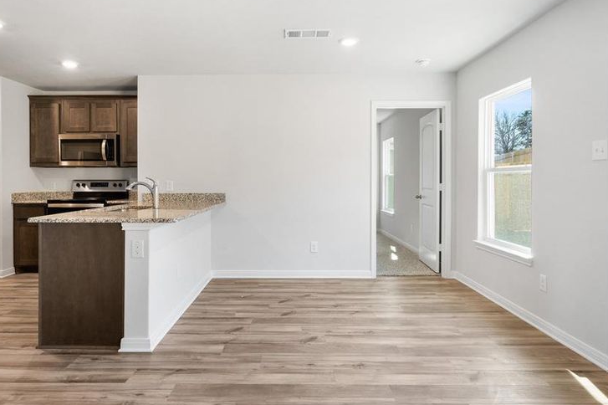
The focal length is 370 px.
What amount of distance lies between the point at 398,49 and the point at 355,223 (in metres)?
2.01

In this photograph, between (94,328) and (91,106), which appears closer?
(94,328)

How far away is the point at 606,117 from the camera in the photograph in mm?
2375

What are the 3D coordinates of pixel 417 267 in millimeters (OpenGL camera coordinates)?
(1513, -859, -5123)

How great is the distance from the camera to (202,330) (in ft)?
9.53

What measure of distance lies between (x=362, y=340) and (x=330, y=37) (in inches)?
99.2

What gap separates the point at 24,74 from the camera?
424 centimetres

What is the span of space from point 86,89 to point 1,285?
8.88ft

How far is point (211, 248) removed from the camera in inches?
178

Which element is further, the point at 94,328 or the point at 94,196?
the point at 94,196

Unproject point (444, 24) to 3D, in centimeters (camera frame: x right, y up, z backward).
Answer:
(115, 146, -305)

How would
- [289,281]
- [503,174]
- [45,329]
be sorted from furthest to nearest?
[289,281]
[503,174]
[45,329]

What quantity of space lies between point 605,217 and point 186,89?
412 centimetres

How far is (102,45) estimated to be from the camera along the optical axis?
11.1ft

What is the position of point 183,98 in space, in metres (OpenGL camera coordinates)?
(-1.47, 1.27, -4.41)

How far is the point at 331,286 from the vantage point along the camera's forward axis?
4.22m

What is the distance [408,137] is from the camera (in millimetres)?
6422

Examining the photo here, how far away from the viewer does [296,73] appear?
438 centimetres

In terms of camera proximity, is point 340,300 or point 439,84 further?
point 439,84

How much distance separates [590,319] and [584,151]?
3.62 ft

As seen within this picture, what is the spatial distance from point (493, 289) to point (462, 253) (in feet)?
2.36

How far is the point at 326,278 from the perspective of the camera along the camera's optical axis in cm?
457

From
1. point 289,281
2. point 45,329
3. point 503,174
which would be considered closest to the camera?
point 45,329
